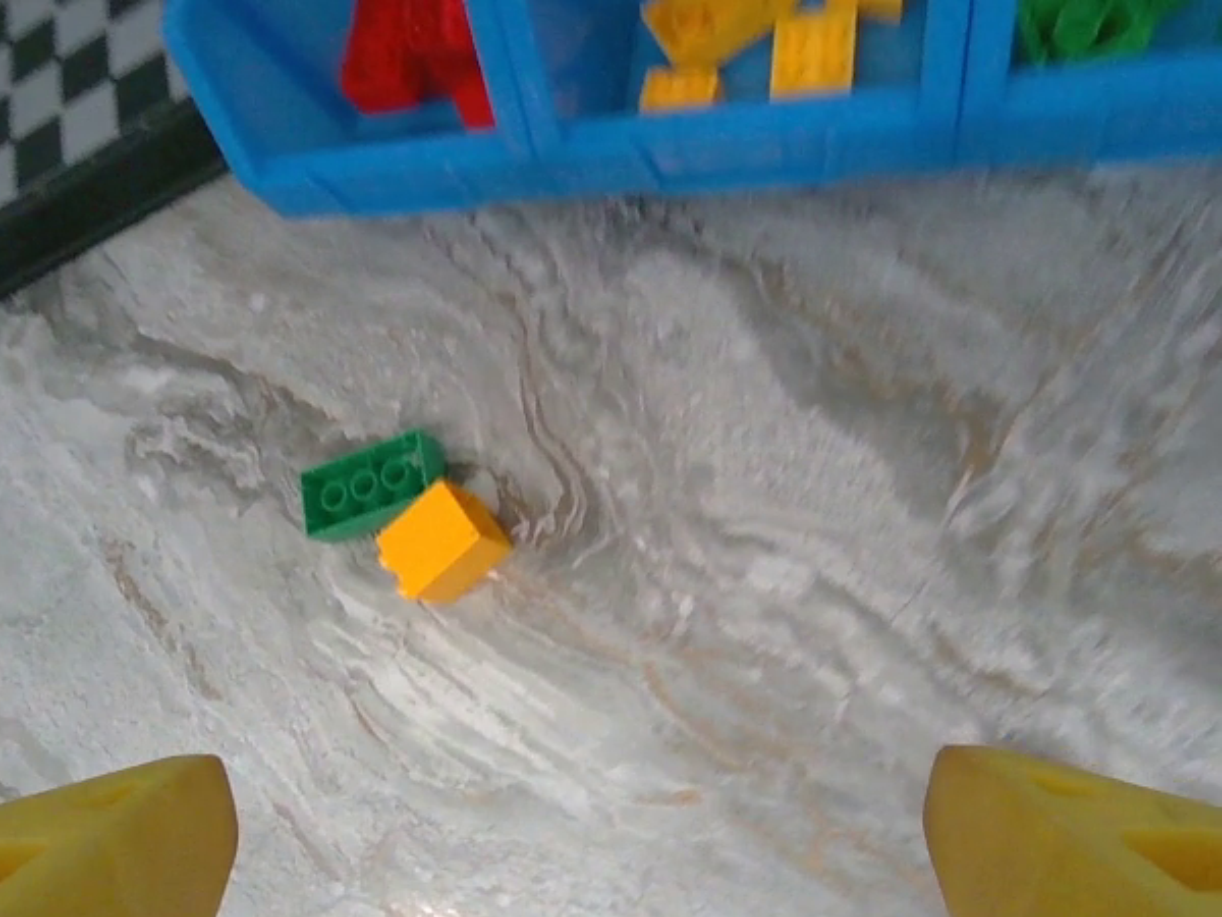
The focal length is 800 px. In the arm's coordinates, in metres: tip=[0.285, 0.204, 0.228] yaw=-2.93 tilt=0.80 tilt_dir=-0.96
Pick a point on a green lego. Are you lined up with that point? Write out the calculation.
Green lego: pixel (359, 490)
Spot straight below the gripper: (797, 738)
Offset right in the image ≈ -0.177 m
Offset up in the image ≈ 0.108 m
Image right, in the arm's axes = (cos(yaw), sin(yaw)) = (cos(-2.93), sin(-2.93)) = (-0.978, -0.210)
Image up, in the arm's axes = (-sin(yaw), cos(yaw)) = (0.210, -0.978)
Move = offset right * image right + offset up * image up = -0.177 * (-0.978, -0.210) + 0.108 * (0.210, -0.978) = (0.196, -0.068) m
Target = tip + move = (0.285, 0.204) + (0.196, -0.068) = (0.481, 0.136) m
Distance to move = sqrt(0.196^2 + (-0.068)^2) = 0.207 m
Lined up (within 0.02 m)? 0.207 >= 0.02, so no
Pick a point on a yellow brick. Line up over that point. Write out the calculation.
Yellow brick: pixel (445, 541)
Spot straight below the gripper: (797, 738)
Offset right in the image ≈ -0.127 m
Offset up in the image ≈ 0.077 m
Image right, in the arm's axes = (cos(yaw), sin(yaw)) = (cos(-2.93), sin(-2.93)) = (-0.978, -0.210)
Image up, in the arm's axes = (-sin(yaw), cos(yaw)) = (0.210, -0.978)
Move = offset right * image right + offset up * image up = -0.127 * (-0.978, -0.210) + 0.077 * (0.210, -0.978) = (0.140, -0.049) m
Target = tip + move = (0.285, 0.204) + (0.140, -0.049) = (0.425, 0.155) m
Distance to move = sqrt(0.140^2 + (-0.049)^2) = 0.148 m
Already lined up (within 0.02 m)? 0.148 >= 0.02, so no
